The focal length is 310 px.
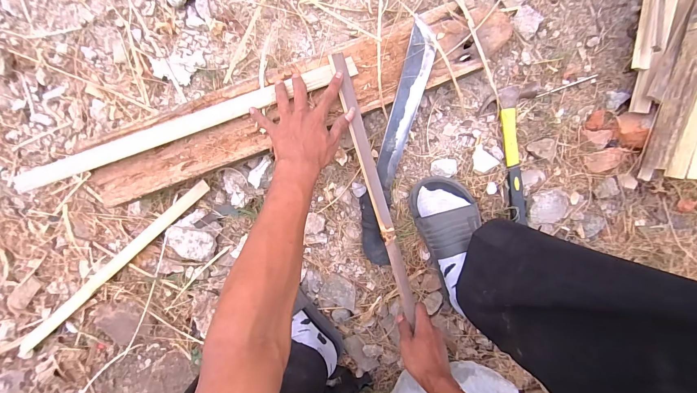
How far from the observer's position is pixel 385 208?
20.07 inches

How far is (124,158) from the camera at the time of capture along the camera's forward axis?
1.610ft

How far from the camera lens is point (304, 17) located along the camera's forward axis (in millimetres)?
524

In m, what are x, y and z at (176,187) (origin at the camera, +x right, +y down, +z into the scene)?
(-0.312, -0.017, 0.572)

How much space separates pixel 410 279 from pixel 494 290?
0.190 m

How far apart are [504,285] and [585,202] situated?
11.45 inches

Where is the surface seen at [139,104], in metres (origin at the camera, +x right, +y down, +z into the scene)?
(-0.364, -0.161, 0.548)

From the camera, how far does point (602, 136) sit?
515 mm

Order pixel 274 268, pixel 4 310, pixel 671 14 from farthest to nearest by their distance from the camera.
pixel 4 310
pixel 671 14
pixel 274 268

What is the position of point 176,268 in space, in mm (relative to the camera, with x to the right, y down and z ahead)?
(-322, 135, 590)

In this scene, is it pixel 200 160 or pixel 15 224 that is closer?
pixel 200 160

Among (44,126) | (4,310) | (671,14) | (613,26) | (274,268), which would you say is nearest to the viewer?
(274,268)

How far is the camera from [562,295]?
326mm

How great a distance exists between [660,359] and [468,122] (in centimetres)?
40.0

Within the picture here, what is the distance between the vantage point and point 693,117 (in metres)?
0.468

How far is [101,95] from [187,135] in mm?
205

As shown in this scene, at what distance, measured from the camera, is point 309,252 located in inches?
23.38

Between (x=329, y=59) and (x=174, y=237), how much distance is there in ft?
1.291

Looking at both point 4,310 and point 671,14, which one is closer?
point 671,14

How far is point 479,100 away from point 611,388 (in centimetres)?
42.8

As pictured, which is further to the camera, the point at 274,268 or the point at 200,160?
the point at 200,160

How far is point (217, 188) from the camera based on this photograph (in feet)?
1.858

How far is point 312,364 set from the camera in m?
0.502
